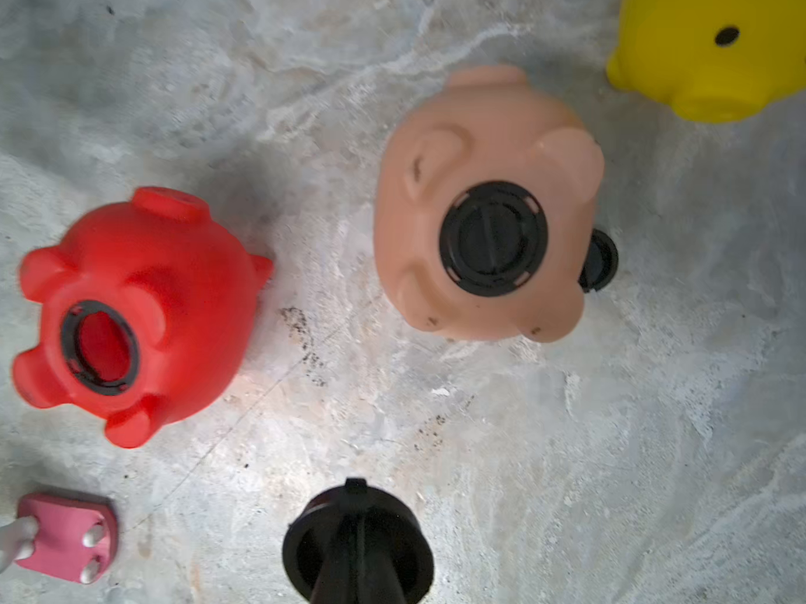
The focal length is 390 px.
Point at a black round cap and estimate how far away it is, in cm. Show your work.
Location: (493, 228)
Endpoints: (457, 202), (530, 275)
Size in pixels = √((530 - 457)² + (275 - 202)²) = 103 px
Actual size ≈ 4.1 cm
Distance from the camera = focal length · actual size / size in pixels = 390 · 4.1 / 103 = 15.5 cm
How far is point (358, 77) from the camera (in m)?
0.264
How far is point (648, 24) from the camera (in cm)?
18.2
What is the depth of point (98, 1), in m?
0.284
